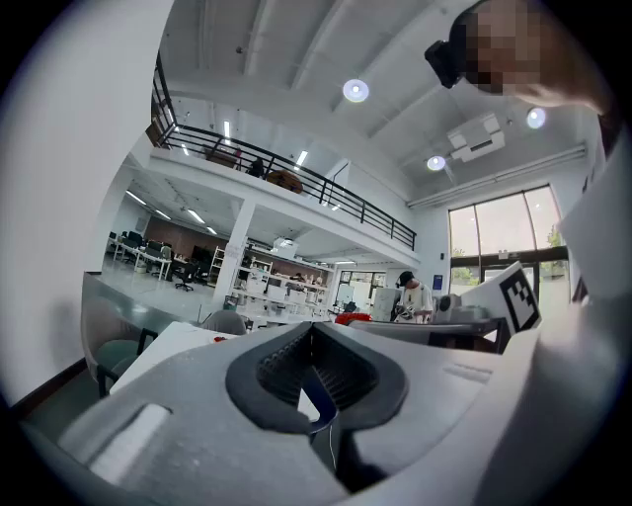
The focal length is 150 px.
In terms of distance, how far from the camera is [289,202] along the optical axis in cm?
283.8

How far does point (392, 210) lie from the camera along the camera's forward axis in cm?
473.3

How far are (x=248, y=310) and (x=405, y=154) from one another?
654.4 centimetres

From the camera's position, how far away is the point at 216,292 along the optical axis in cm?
219.6

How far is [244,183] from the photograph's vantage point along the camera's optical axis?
2.480m

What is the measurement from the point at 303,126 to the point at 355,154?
1.748 metres

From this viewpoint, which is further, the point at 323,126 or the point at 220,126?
the point at 220,126

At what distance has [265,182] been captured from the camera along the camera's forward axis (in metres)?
2.603

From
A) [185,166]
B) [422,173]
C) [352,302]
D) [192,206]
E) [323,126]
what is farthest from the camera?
[352,302]

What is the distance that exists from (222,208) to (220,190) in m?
1.756

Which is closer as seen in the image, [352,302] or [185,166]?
[185,166]

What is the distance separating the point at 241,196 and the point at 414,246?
5.658m

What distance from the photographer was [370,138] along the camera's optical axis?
13.337 feet

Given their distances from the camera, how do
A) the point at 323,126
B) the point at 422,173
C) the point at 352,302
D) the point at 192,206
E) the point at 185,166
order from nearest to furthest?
the point at 185,166 → the point at 323,126 → the point at 192,206 → the point at 422,173 → the point at 352,302

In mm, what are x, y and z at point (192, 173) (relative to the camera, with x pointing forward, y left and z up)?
(2137, 2273, 1454)

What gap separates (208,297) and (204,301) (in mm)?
592

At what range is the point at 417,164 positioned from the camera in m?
4.305

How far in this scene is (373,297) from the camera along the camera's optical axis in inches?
232.21

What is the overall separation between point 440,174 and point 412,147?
1614mm

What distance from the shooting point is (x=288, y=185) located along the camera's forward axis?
3.257 metres

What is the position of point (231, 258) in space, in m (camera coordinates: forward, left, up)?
(2.362, 1.408, -0.125)

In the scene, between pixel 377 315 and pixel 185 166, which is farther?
pixel 377 315

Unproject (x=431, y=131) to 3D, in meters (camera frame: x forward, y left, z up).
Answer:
(3.019, -3.473, 3.544)
